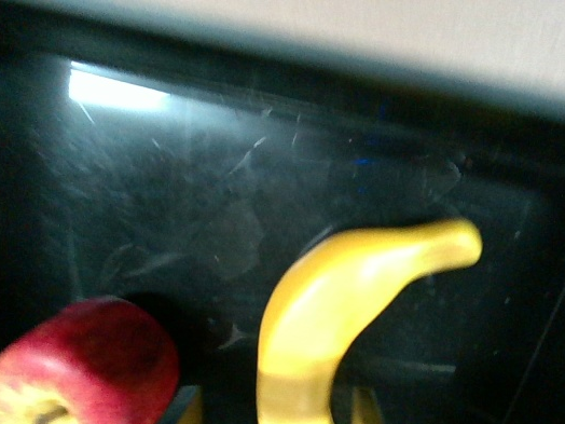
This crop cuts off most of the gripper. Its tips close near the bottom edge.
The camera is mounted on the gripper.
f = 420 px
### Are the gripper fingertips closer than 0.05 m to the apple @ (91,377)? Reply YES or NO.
NO

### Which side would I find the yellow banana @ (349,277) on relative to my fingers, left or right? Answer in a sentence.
To bring the tool in line with the yellow banana @ (349,277), nudge it right.

